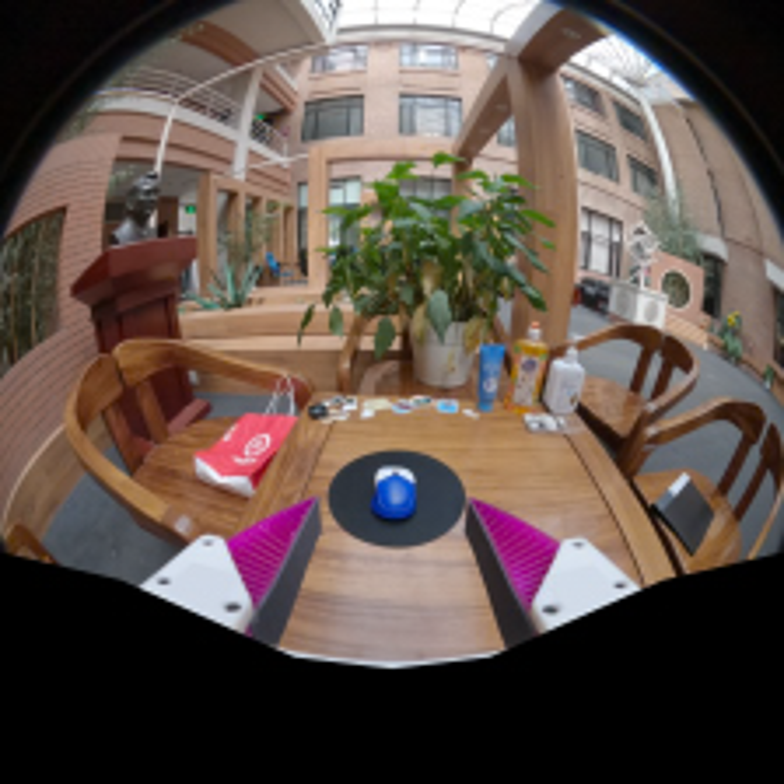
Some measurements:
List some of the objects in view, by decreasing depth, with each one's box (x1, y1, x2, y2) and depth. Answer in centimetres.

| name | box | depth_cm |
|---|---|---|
| wooden chair | [336, 315, 511, 399] | 159.6 |
| wooden chair | [574, 322, 700, 466] | 102.8 |
| red paper bag | [196, 388, 298, 497] | 67.8 |
| blue tube | [476, 343, 504, 413] | 64.5 |
| white pump bottle | [542, 346, 584, 416] | 63.9 |
| yellow bottle | [504, 322, 550, 413] | 62.5 |
| wooden chair | [66, 340, 287, 542] | 60.3 |
| round black mat | [329, 452, 466, 546] | 44.3 |
| blue computer mouse | [371, 466, 416, 522] | 40.6 |

